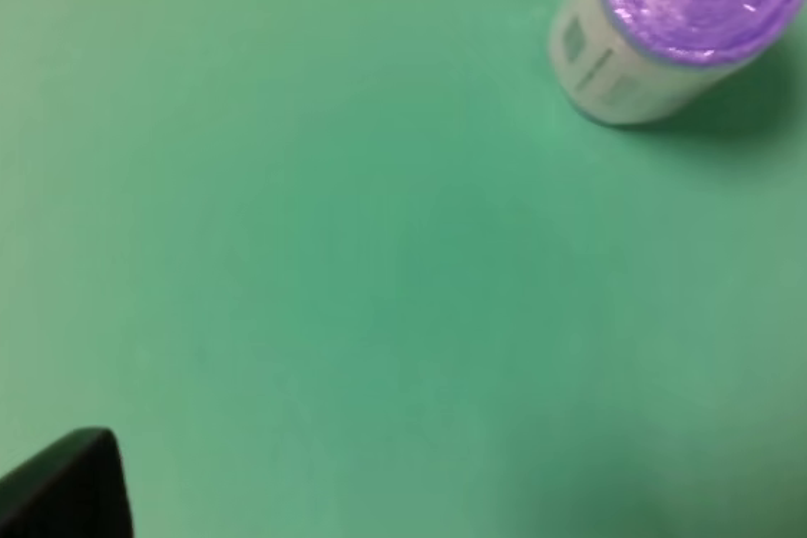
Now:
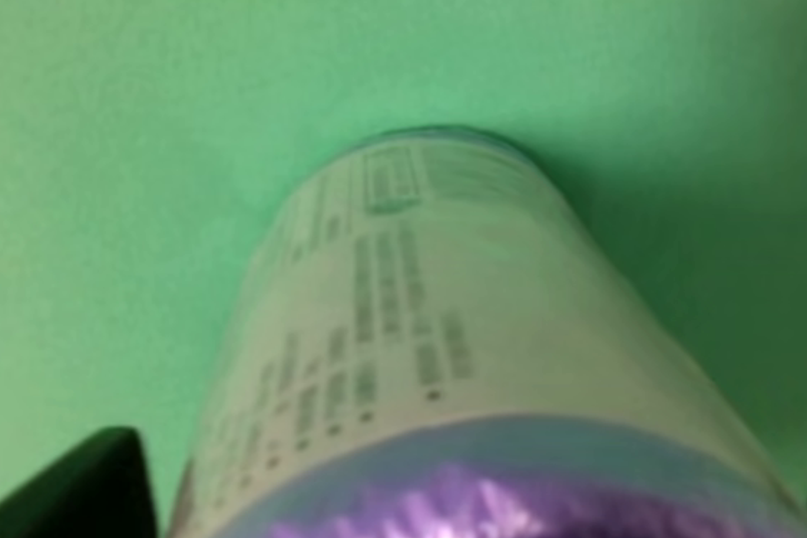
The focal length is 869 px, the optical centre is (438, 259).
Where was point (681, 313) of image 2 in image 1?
[749, 93]
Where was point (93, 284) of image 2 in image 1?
[462, 33]
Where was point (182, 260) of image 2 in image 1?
[505, 28]
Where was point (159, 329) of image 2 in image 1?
[487, 61]
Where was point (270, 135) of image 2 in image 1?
out of view
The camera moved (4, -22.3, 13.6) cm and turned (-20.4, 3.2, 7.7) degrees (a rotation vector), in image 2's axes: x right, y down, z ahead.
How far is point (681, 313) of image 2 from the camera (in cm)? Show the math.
Match in image 1: (749, 93)
Lens distortion: small
Without the rotation = (749, 93) rotated by (20.4, -3.2, -7.7) degrees = (688, -305)
Shift in y = -305 - 313 = -618 px
Pixels from centre = -305 - 259 = -564 px
Depth = (focal length * move down - pixels from centre * move ahead) / shift = (869 * (-22.3) - (-564) * 13.6) / (-618) = (-19378.7 - (-7670.4)) / (-618) = -11708.3 / (-618) = 18.9 cm
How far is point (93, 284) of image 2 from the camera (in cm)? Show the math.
Match in image 1: (462, 33)
Lens distortion: small
Without the rotation = (462, 33) rotated by (20.4, -3.2, -7.7) degrees = (353, -346)
Shift in y = -346 - 284 = -630 px
Pixels from centre = -346 - 259 = -605 px
Depth = (focal length * move down - pixels from centre * move ahead) / shift = (869 * (-22.3) - (-605) * 13.6) / (-630) = (-19378.7 - (-8228)) / (-630) = -11150.7 / (-630) = 17.7 cm
